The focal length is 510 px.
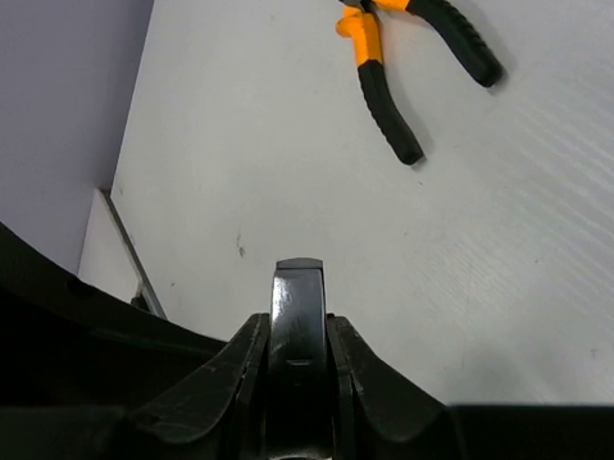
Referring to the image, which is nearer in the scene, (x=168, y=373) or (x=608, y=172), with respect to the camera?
(x=168, y=373)

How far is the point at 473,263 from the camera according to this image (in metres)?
0.225

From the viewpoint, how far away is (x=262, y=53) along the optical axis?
0.361m

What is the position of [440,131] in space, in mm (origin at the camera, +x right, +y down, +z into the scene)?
(63, -46, 241)

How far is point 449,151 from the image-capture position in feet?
0.778

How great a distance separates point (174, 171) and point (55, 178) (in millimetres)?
238

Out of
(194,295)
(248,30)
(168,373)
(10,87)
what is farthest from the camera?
(10,87)

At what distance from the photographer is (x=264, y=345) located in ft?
0.374

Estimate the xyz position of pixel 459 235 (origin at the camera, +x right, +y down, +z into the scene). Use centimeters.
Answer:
(7.0, 0.3, 23.2)

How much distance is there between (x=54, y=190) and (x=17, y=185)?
0.139 feet

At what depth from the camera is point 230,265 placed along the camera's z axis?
0.391 metres

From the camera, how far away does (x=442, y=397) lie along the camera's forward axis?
0.236 metres

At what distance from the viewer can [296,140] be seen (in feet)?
1.074

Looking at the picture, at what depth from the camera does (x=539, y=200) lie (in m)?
0.204

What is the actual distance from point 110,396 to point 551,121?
0.191 metres

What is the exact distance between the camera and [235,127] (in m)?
0.387

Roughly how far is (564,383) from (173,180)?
0.377 meters

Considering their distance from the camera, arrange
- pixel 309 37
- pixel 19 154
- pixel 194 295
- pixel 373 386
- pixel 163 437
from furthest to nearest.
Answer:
1. pixel 19 154
2. pixel 194 295
3. pixel 309 37
4. pixel 373 386
5. pixel 163 437

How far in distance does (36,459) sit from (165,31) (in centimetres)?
51.8

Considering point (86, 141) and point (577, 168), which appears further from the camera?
point (86, 141)

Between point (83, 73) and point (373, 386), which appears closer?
point (373, 386)

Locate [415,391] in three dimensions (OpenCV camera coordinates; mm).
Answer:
(19, 28, 86)

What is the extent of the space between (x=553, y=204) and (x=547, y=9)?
77 millimetres
